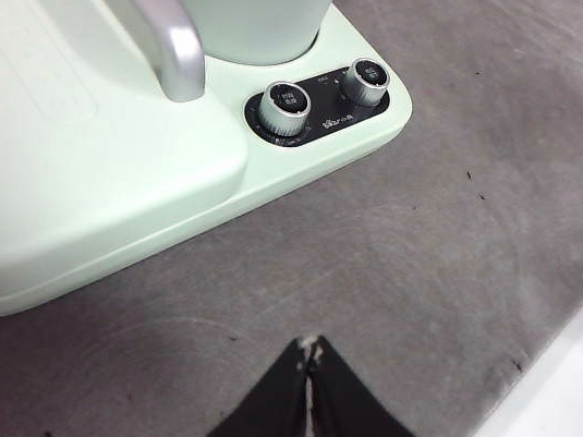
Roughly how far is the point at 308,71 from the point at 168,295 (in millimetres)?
201

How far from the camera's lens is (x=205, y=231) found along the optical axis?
1.149 ft

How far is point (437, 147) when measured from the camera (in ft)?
1.572

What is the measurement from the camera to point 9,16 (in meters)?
0.283

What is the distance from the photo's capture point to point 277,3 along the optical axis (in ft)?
1.089

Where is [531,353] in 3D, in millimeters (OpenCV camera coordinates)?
(188, 106, 381)

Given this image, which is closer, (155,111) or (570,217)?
(155,111)

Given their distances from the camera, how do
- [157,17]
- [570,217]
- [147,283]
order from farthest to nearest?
[570,217] → [147,283] → [157,17]

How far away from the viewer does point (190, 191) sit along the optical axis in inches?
10.49

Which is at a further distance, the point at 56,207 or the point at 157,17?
the point at 157,17

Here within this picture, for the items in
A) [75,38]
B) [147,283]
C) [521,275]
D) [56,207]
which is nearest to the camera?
[56,207]

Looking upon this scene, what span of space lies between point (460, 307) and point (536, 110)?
12.10 inches

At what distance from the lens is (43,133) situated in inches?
9.90

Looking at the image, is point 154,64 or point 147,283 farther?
point 147,283

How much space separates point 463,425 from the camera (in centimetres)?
33.1

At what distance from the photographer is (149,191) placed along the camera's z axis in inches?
10.06

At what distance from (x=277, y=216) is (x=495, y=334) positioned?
0.194 metres

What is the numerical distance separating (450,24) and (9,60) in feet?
1.658

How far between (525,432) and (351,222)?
19.6 cm

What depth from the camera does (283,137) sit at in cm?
34.2

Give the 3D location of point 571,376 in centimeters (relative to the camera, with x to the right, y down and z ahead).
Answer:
(22.0, 12.4, 38.0)

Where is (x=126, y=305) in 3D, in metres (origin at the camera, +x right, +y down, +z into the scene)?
(-0.101, 0.054, 0.306)

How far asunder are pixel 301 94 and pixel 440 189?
17.8 centimetres
